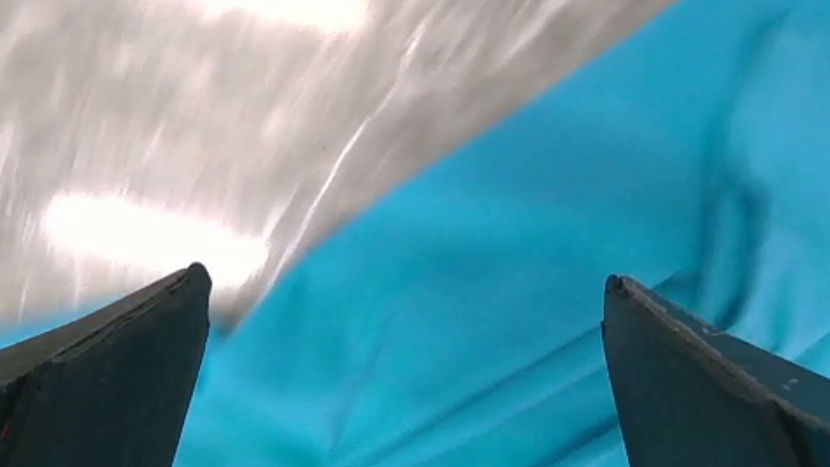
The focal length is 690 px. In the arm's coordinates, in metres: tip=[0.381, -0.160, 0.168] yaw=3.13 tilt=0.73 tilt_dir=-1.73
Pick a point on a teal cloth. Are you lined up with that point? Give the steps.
Teal cloth: pixel (404, 452)
Spot straight below the gripper: (373, 191)
Gap right in the picture ≈ 0.013 m
Gap up in the picture ≈ -0.120 m
Picture right, in the arm's axes = (cos(yaw), sin(yaw)) = (cos(3.13), sin(3.13)) = (-1.000, 0.012)
Picture up, in the arm's axes = (-sin(yaw), cos(yaw)) = (-0.012, -1.000)
Move = gap right · picture right + gap up · picture up = 0.013 · (-1.000, 0.012) + (-0.120) · (-0.012, -1.000) = (-0.012, 0.120) m
Target = tip + move = (0.381, -0.160) + (-0.012, 0.120) = (0.369, -0.040) m
Length of the move = √((-0.012)² + 0.120²) = 0.121 m
Lined up (within 0.02 m)? 0.121 ≥ 0.02, so no
